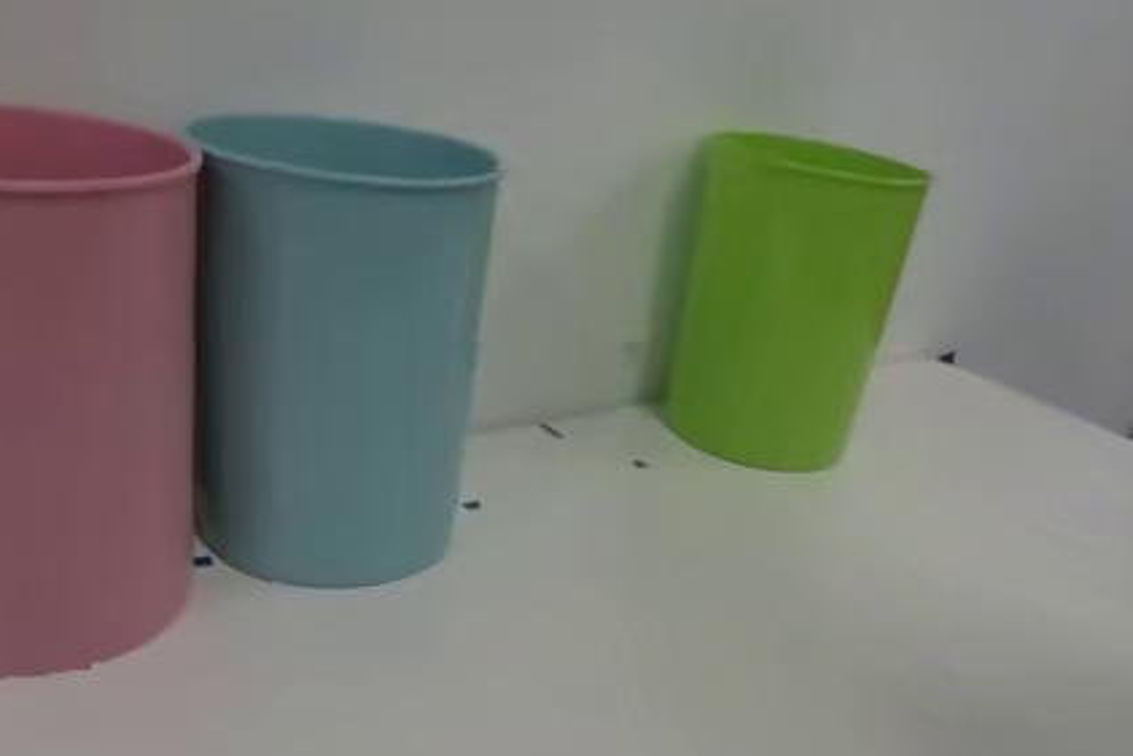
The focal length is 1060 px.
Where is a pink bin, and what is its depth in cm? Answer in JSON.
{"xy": [60, 289], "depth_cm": 40.8}
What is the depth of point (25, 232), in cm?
39.0
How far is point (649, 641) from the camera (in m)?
0.58
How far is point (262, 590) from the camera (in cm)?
57.3
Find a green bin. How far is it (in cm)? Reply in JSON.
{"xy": [789, 289], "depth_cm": 74.9}
